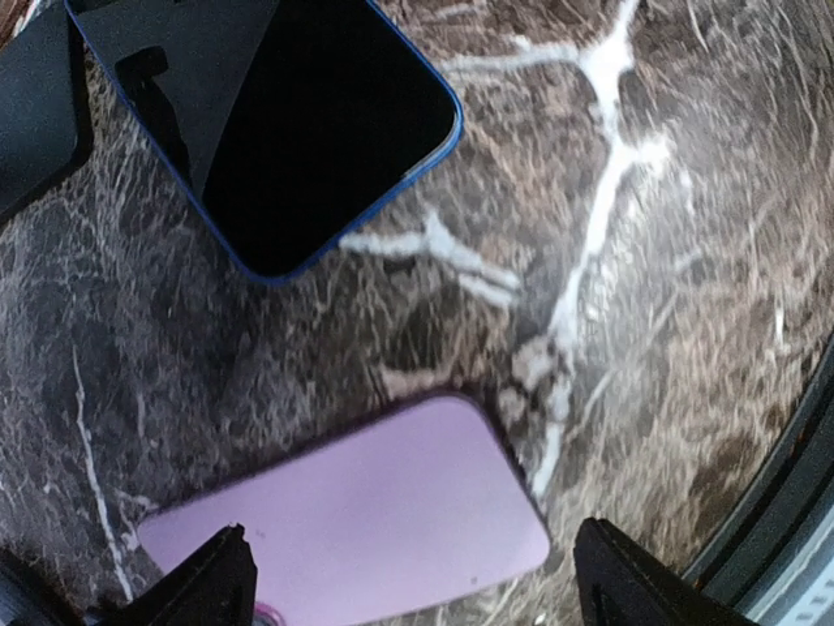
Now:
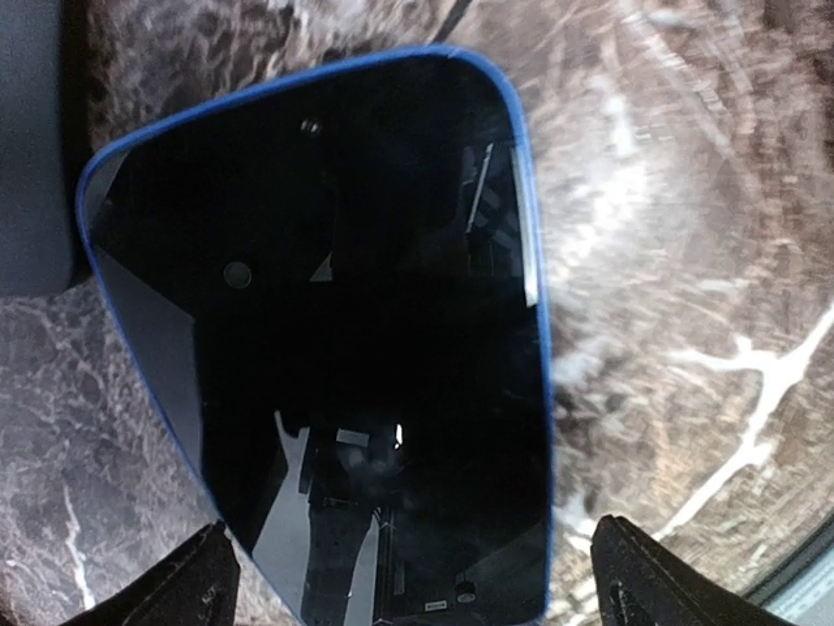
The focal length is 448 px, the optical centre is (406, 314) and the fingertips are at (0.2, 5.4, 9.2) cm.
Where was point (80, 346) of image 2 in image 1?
[82, 208]
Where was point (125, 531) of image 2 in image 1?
[112, 375]
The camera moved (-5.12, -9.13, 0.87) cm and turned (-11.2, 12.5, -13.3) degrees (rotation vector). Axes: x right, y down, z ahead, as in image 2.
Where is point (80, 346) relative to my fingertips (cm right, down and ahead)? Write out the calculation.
In image 1: (82, 208)
Lens distortion: too large to triangulate
Depth ≈ 7.7 cm
Right of the camera ≈ -6.9 cm
Down from the camera ≈ 0.7 cm
From the fingertips = (right, down, depth) - fingertips = (-6.9, 0.7, 7.7) - (0.2, 5.4, 9.2) = (-7.1, -4.7, -1.5) cm
Between the fingers? no
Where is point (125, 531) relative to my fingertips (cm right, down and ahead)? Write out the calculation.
In image 1: (112, 375)
Lens distortion: too large to triangulate
Depth ≈ 9.9 cm
Right of the camera ≈ -8.0 cm
Down from the camera ≈ 6.1 cm
From the fingertips = (right, down, depth) - fingertips = (-8.0, 6.1, 9.9) - (0.2, 5.4, 9.2) = (-8.2, 0.7, 0.7) cm
Between the fingers? no
